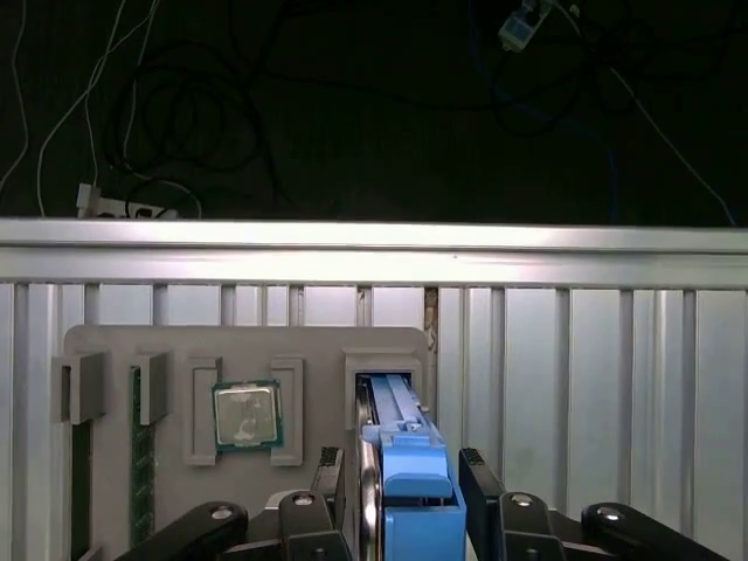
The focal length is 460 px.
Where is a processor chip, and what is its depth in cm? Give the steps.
Position in the image: (246, 406)
Opposite edges: (245, 382), (249, 447)
Span in the image = √((249 - 245)² + (447 - 382)²) = 65 px
Physical span ≈ 3.6 cm
Depth = focal length · physical span / span in the image = 460 · 3.6 / 65 = 25.5 cm
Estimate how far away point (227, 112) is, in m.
1.098
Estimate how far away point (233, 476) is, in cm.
26.2
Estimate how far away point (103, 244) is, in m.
0.269
